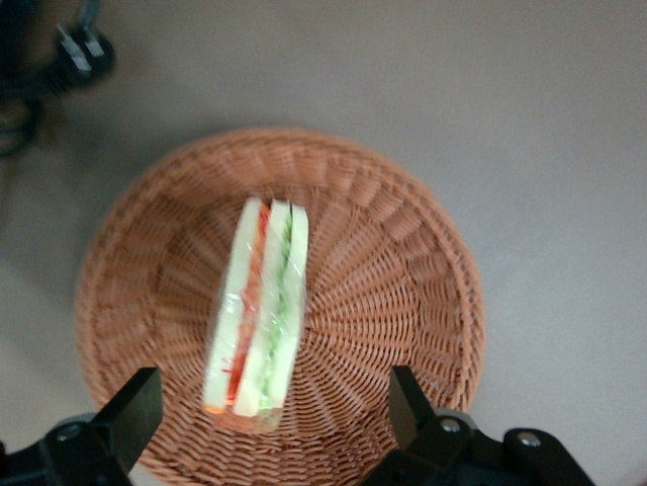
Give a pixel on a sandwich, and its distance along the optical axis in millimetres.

258,314, 239 millimeters

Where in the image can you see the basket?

404,304

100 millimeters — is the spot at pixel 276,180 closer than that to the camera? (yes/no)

no

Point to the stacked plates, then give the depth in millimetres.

I can't spot any stacked plates.

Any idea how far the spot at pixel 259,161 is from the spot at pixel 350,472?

I get 250 millimeters.

